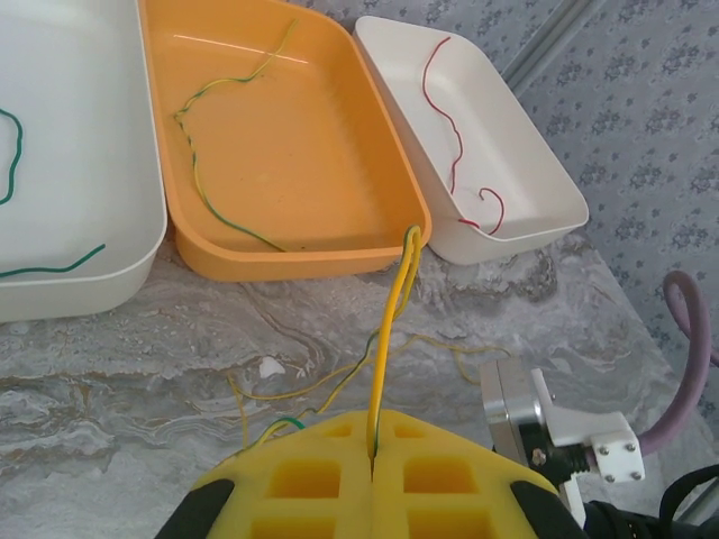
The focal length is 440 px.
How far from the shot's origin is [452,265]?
0.535 meters

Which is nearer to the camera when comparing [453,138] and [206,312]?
[206,312]

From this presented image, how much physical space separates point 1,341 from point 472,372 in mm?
404

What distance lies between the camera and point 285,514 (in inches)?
2.31

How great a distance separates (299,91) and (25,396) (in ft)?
1.425

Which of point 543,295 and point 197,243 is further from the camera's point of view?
point 543,295

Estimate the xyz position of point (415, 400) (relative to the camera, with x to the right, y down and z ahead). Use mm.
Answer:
(48, 124, 420)

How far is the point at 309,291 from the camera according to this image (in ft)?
1.396

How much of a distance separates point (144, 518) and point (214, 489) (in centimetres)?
28.5

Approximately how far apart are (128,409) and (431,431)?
300 mm

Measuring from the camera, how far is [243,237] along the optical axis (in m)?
0.416

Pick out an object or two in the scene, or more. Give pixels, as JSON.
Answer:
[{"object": "yellow cable", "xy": [388, 326]}]

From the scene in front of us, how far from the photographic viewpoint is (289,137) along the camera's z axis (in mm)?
507

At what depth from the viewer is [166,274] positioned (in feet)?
1.213

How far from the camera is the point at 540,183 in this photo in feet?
2.126

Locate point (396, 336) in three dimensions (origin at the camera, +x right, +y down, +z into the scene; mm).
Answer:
(31, 67, 445)

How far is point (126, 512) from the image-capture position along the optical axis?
0.920 feet
